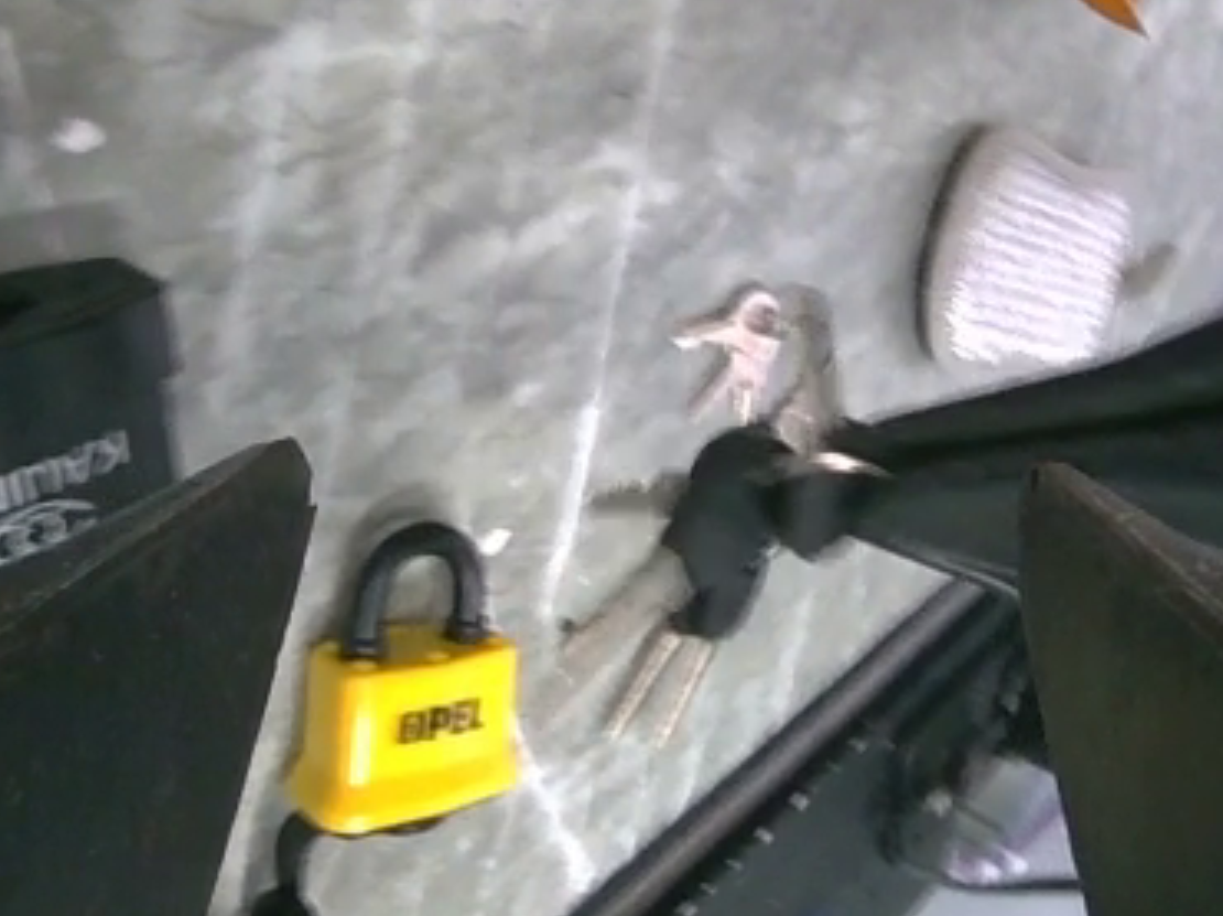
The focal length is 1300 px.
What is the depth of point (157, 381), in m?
0.213
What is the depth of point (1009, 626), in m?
0.566
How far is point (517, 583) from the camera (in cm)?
32.9
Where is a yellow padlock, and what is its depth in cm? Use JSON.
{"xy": [408, 702], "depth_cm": 27.5}
